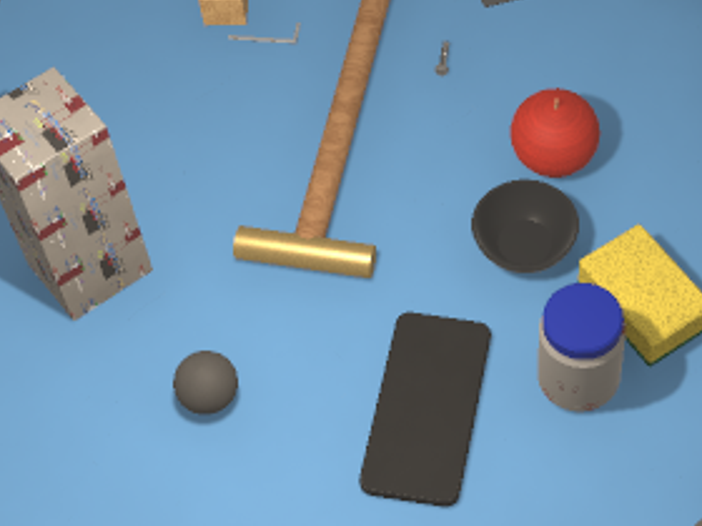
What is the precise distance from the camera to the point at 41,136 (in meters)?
1.225

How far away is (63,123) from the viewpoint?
1.230 metres

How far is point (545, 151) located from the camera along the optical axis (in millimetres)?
1363

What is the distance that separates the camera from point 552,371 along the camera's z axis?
4.117 ft

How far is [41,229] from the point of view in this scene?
1264 millimetres

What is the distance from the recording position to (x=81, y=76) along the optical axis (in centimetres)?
150.3

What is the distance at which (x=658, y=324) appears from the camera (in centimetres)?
128.9

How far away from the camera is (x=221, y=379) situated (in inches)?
50.67

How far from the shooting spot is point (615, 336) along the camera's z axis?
4.002ft
